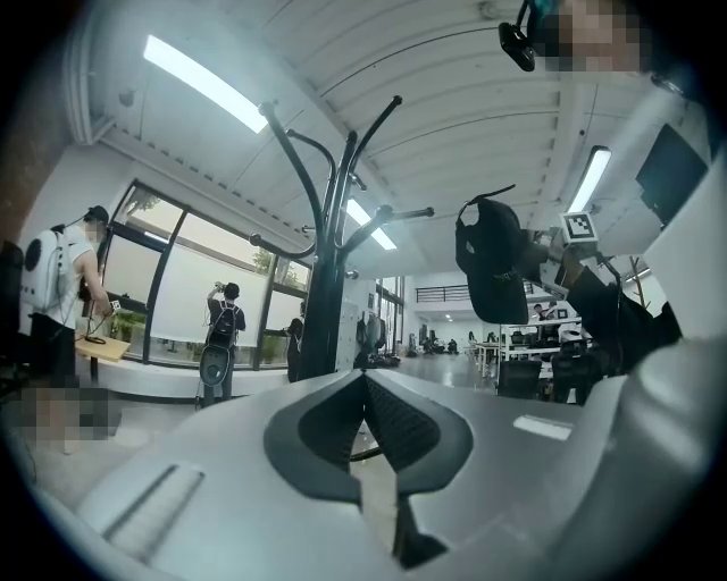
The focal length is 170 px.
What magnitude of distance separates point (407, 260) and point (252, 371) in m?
3.635

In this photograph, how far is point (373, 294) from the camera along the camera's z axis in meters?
4.802

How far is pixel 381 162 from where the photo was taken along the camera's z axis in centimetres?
152.7

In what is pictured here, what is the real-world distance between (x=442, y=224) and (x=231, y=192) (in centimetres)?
313.8

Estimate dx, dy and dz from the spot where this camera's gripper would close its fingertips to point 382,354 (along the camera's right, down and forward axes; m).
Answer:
(0.656, 2.029, 4.906)

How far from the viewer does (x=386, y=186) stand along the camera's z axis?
1821 mm

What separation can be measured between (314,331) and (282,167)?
2134mm

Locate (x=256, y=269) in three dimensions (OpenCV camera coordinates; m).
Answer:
(-1.788, -0.296, 2.679)

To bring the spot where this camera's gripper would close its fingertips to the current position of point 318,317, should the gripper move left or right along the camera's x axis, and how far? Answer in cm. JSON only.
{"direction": "left", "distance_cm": 6.8}

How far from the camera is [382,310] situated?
4.947m

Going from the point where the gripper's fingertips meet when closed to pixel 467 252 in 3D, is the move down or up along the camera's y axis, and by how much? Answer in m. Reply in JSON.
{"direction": "up", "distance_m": 0.133}

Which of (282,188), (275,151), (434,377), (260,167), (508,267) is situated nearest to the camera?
(508,267)

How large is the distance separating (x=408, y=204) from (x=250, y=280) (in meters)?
2.705

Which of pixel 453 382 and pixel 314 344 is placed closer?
pixel 314 344

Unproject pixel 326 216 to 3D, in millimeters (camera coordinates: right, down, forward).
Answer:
(-59, -123, 283)

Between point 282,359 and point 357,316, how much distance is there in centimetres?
178.0

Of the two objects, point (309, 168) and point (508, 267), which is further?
point (309, 168)

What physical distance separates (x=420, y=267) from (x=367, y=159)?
8.726 ft

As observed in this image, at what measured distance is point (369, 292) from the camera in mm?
4813

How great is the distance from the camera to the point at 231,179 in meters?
1.705

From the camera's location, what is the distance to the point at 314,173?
5.586 ft

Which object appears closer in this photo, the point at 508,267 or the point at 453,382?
the point at 508,267

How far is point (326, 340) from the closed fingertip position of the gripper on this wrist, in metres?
0.144

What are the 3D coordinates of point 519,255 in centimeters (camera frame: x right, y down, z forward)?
(33.2, -6.4, 28.0)

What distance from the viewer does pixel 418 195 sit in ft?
6.259

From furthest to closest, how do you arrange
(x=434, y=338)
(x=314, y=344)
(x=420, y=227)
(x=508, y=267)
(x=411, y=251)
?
1. (x=434, y=338)
2. (x=411, y=251)
3. (x=420, y=227)
4. (x=508, y=267)
5. (x=314, y=344)

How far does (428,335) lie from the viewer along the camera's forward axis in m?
5.442
